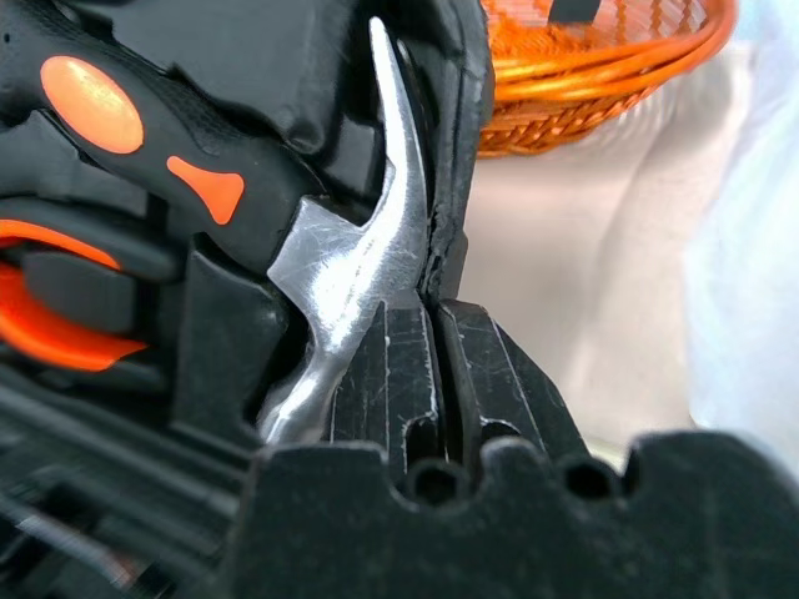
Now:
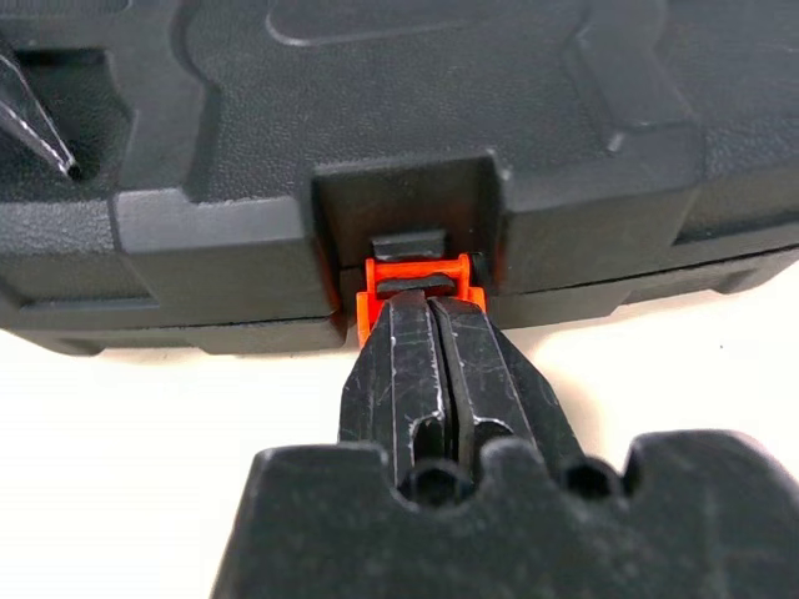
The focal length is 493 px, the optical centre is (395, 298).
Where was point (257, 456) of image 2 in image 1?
on the gripper
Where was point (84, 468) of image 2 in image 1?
out of view
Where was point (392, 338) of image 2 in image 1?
on the gripper
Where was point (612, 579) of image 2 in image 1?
on the gripper
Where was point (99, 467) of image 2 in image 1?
out of view
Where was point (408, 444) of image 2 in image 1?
on the gripper
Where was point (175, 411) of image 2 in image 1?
out of view
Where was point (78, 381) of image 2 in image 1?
out of view
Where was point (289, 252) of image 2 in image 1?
out of view
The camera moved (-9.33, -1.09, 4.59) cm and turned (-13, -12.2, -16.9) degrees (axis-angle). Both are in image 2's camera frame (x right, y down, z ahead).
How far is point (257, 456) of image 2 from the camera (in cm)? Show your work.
Same point in image 1: it moves with the camera, so can't triangulate
Depth by eye ≈ 5.1 cm
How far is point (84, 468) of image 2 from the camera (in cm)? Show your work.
Same point in image 1: out of view, so can't triangulate
Depth by eye ≈ 12.3 cm
